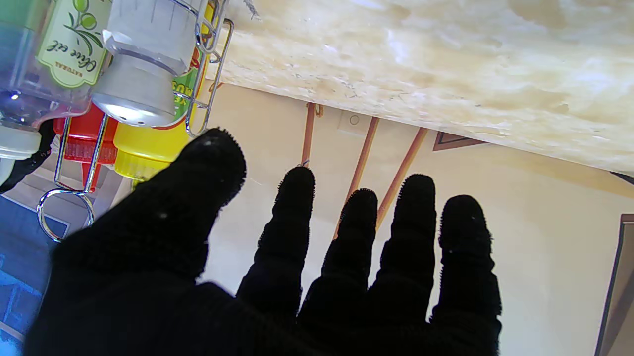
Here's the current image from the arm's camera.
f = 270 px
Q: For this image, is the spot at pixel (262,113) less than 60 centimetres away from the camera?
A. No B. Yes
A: B. Yes
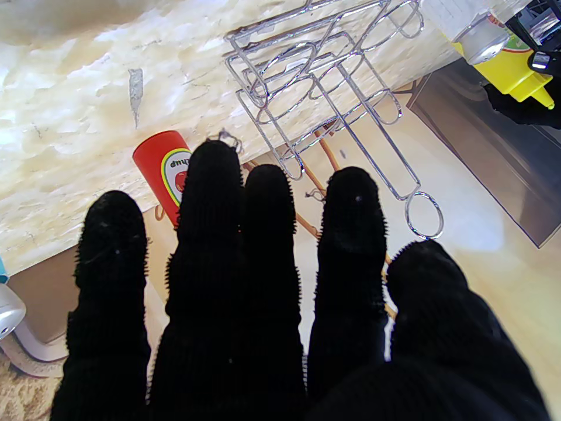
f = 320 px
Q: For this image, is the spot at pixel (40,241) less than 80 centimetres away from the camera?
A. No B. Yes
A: B. Yes
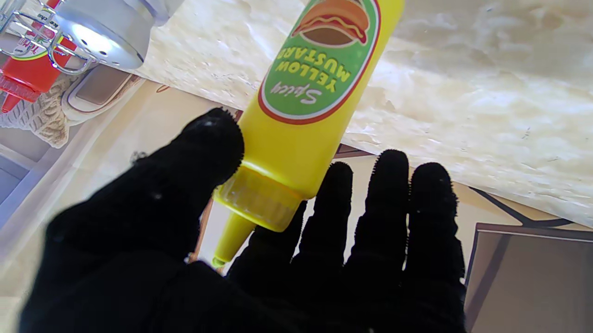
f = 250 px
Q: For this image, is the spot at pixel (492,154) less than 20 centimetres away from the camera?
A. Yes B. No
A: B. No
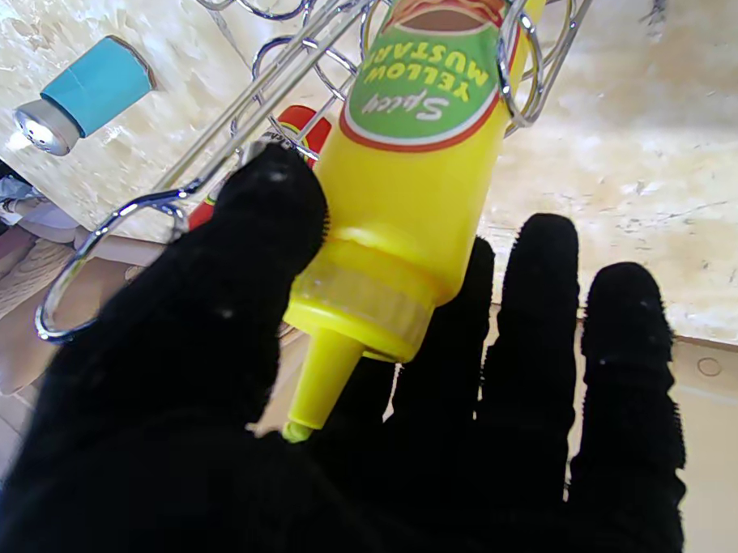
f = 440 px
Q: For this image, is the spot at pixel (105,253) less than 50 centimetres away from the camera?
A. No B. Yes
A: A. No
